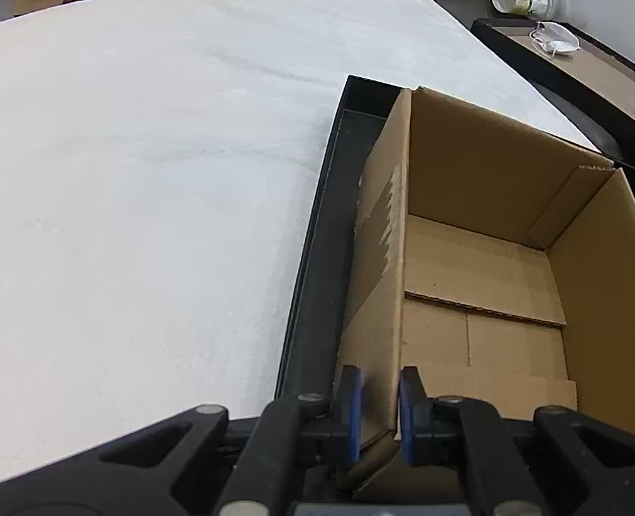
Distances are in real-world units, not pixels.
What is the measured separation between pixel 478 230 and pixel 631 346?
0.14 meters

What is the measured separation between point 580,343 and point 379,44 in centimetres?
41.7

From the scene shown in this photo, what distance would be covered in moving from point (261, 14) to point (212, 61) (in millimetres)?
137

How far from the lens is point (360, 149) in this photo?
377 millimetres

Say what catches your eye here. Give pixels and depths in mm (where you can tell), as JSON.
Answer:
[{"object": "white fleecy blanket", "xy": [104, 174], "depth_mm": 320}, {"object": "shallow black rectangular tray", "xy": [318, 236]}, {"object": "open brown cardboard box", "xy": [487, 287], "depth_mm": 290}]

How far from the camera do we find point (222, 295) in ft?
0.90

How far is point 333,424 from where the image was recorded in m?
0.10

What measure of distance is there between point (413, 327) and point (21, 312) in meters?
0.24

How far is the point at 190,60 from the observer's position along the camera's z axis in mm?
432

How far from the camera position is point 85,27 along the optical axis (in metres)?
0.45

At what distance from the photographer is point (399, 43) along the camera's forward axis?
532 mm

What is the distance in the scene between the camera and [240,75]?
0.43m

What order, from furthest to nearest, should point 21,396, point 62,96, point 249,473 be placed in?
point 62,96 > point 21,396 > point 249,473

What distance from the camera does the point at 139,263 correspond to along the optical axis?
27.9cm

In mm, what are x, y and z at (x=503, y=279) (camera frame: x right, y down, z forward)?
(124, 14, 296)

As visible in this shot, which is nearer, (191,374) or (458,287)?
(191,374)

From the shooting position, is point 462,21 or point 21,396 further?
point 462,21

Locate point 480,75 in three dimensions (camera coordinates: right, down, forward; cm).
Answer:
(19.5, -22.8, 52.1)
